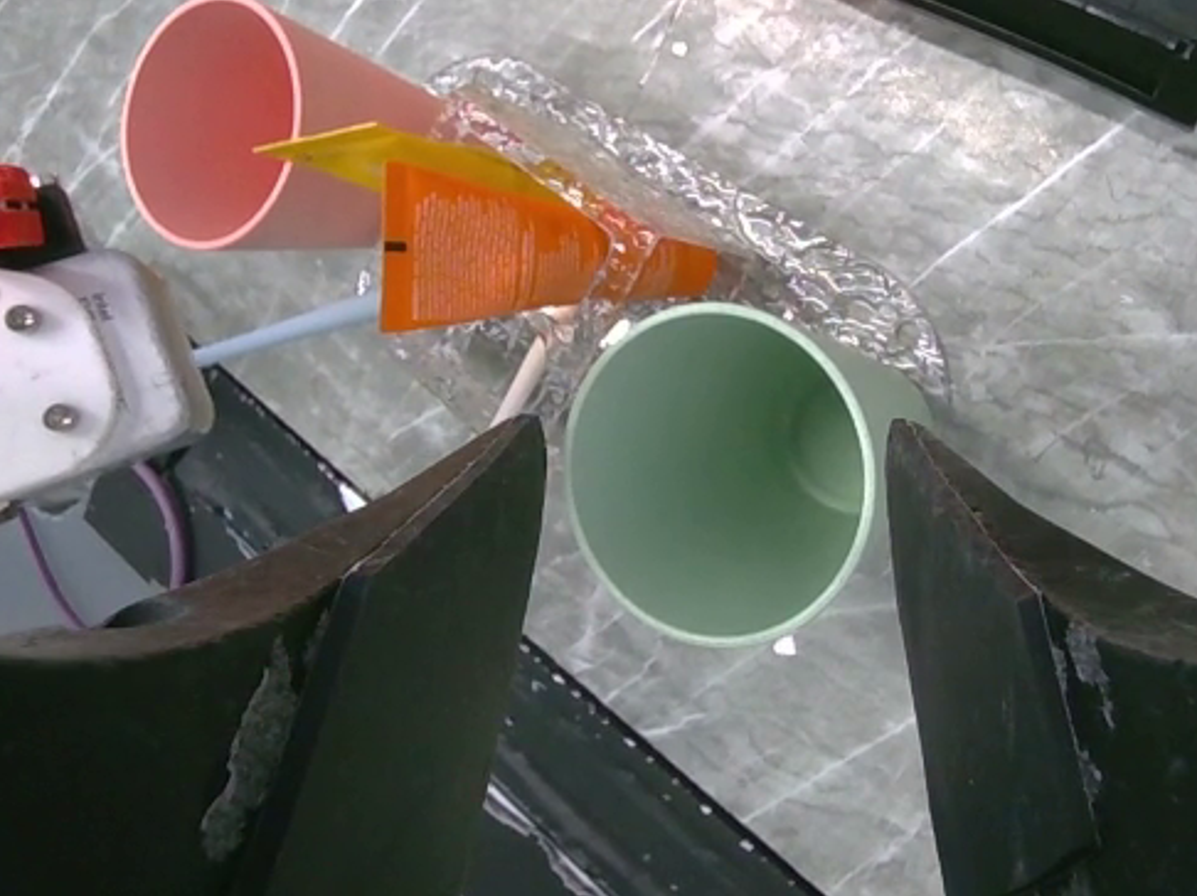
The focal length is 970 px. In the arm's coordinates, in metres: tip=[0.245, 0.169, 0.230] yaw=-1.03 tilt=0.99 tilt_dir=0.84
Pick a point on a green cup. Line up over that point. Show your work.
Green cup: at (730, 429)
Spot straight below the gripper: (987, 405)
Gap right in the picture ≈ -0.077 m
Gap up in the picture ≈ -0.008 m
Picture right, in the arm's axes = (cos(yaw), sin(yaw)) = (cos(-1.03), sin(-1.03)) = (0.515, -0.857)
Picture up, in the arm's axes = (-sin(yaw), cos(yaw)) = (0.857, 0.515)
Move = gap right × picture right + gap up × picture up = -0.077 × (0.515, -0.857) + (-0.008) × (0.857, 0.515) = (-0.047, 0.062) m
Target = tip + move = (0.245, 0.169) + (-0.047, 0.062) = (0.198, 0.231) m
Distance to move = √((-0.047)² + 0.062²) = 0.078 m
Already lined up (within 0.02 m)? 0.078 ≥ 0.02, so no
